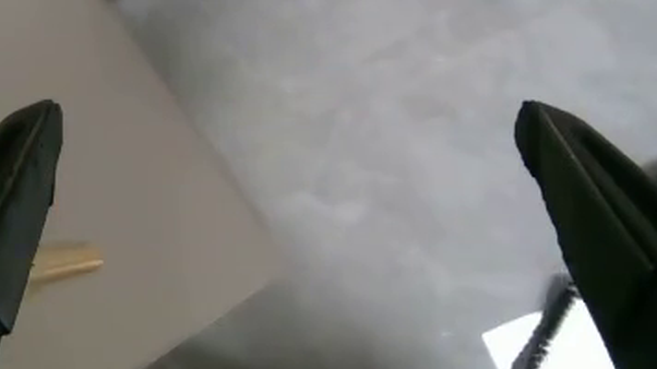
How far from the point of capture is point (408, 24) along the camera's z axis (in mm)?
762

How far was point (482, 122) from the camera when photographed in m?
0.753

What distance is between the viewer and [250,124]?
779mm

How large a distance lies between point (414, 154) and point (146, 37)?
387 millimetres

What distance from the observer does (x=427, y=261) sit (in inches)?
29.88

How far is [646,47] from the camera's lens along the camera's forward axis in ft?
2.418

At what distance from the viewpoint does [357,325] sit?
2.521ft

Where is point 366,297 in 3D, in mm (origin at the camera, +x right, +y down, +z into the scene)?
(43, 138, 766)

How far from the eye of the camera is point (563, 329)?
2.418 feet

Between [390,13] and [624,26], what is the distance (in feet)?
0.887

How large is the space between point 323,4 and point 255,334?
1.421 feet

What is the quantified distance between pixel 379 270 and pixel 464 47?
29.4cm

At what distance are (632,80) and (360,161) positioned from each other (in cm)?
32.6

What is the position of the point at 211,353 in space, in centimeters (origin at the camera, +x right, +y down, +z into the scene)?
(-15.3, 21.7, 78.1)

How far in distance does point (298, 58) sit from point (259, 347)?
37.4 centimetres

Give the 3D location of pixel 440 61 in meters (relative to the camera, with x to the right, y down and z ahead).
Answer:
(0.135, -0.153, 0.759)

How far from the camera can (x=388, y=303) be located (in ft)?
2.505

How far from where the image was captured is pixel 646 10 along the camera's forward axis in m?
0.737
